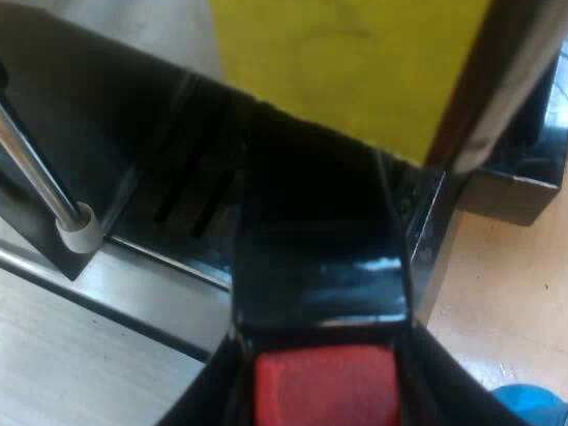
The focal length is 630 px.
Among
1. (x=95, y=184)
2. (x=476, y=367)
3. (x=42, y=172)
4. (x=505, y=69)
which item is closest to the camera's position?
(x=505, y=69)

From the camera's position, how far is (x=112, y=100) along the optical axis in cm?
23.0

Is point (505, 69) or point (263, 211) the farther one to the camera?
point (263, 211)

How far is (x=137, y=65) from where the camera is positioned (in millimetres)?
238

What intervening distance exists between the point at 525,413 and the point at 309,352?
0.199 metres

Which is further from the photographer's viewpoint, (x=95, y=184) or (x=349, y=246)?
(x=95, y=184)

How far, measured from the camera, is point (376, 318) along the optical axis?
0.085m

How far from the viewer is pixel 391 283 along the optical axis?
87 millimetres

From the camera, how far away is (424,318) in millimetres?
283

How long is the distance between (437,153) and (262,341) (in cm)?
3.7

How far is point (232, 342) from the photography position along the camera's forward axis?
101 mm

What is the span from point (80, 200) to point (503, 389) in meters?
0.193

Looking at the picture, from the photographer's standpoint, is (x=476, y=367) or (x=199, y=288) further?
(x=476, y=367)

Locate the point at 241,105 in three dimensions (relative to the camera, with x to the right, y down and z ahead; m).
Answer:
(-0.018, -0.046, 0.271)

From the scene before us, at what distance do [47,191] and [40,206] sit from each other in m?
0.020

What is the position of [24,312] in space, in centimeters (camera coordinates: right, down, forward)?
(-9.9, 3.8, 24.1)

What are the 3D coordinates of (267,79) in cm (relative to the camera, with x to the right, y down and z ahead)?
(-0.2, -1.4, 6.7)

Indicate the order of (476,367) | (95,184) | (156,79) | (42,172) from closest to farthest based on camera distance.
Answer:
(42,172) → (95,184) → (156,79) → (476,367)

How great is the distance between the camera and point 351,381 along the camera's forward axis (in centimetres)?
8.5

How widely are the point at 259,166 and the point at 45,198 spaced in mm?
112

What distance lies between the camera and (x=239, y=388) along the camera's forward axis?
3.76 inches

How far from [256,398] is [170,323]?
0.159m

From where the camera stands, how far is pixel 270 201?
94mm
